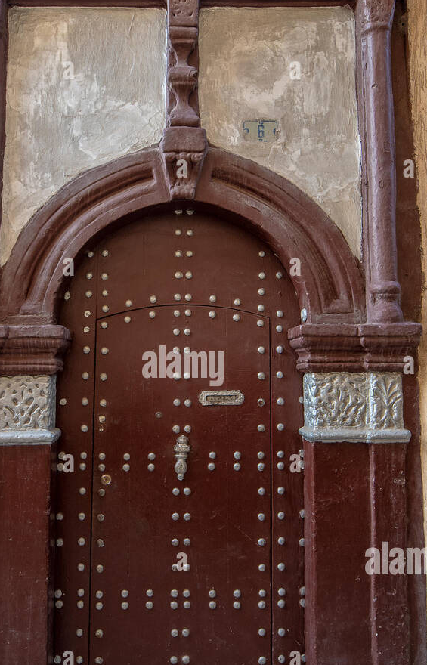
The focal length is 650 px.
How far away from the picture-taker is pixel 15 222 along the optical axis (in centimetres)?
302

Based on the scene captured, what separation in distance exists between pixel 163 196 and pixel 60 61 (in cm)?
82

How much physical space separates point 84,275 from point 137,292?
267 millimetres

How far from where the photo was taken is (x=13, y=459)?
109 inches

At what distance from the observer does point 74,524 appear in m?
2.91

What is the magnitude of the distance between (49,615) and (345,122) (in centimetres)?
264

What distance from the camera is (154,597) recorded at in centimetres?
288

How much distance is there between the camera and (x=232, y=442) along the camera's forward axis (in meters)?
3.01

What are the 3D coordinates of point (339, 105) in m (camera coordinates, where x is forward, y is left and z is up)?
(3.23, -0.59, 1.06)

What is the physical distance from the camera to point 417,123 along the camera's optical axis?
3.20m

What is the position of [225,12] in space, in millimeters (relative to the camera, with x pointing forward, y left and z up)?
(3291, -52, 1520)

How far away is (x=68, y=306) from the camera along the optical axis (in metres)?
3.08

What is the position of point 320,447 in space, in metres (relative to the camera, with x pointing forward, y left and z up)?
(2.88, -0.47, -0.52)

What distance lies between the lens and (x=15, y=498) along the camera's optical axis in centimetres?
275

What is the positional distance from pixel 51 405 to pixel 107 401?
0.28 m

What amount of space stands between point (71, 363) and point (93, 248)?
0.56 m

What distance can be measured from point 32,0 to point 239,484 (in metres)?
2.48

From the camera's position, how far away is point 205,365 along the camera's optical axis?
3.07m
